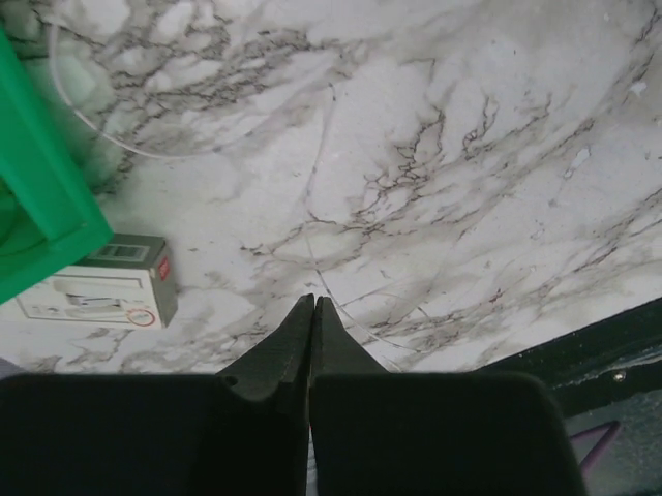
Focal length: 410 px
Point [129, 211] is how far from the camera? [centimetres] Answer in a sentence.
Point [129, 211] sits about 25 centimetres away.
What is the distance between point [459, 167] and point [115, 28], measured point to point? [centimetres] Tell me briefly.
19 centimetres or so.
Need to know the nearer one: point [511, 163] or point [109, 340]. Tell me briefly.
Point [511, 163], by the look of it.
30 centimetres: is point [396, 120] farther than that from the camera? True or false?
False
